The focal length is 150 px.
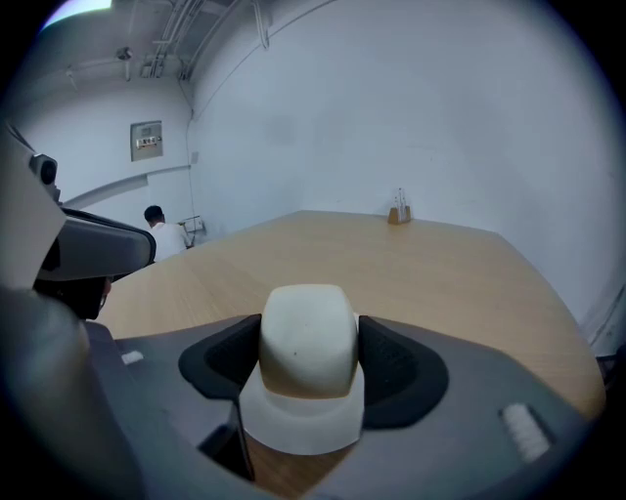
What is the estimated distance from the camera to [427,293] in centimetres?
20.3

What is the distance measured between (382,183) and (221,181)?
4.674 feet

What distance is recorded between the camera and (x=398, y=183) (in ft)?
1.682

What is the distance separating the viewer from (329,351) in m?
0.068

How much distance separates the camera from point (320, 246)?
39.6cm

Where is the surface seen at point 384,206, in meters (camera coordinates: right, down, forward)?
(0.299, -0.166, 0.576)

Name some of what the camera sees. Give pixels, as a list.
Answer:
- white plate [301, 422]

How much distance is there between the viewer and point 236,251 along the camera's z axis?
409mm

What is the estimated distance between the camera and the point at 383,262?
0.978 feet

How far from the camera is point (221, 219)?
1.453 m

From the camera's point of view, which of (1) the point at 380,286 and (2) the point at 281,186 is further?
(2) the point at 281,186

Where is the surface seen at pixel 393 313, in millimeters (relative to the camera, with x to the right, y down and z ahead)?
(114, 97, 185)

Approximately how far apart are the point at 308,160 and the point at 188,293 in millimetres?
738

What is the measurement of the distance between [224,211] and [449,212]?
1711 mm

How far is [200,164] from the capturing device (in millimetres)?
1445

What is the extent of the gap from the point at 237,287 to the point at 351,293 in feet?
0.705

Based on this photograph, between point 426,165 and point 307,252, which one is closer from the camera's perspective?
point 307,252

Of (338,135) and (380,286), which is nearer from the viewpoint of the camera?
(380,286)
